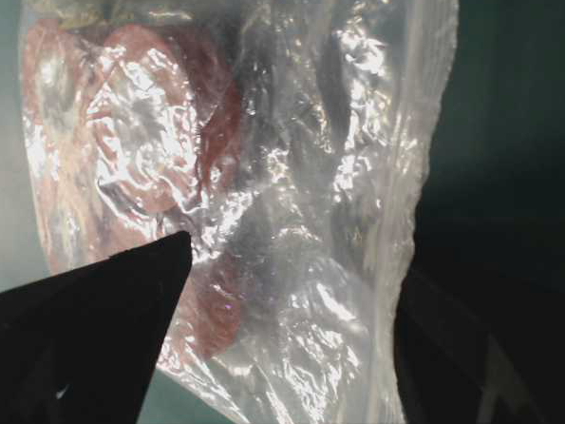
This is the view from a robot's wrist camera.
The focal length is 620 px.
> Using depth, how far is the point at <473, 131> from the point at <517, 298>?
~0.045 meters.
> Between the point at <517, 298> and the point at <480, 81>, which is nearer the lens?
The point at <517, 298>.
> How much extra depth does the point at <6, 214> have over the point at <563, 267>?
~0.228 meters.
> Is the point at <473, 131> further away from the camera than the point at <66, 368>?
Yes.
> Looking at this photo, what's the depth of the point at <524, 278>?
~0.130 meters.
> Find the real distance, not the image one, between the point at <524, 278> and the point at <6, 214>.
~0.304 meters.
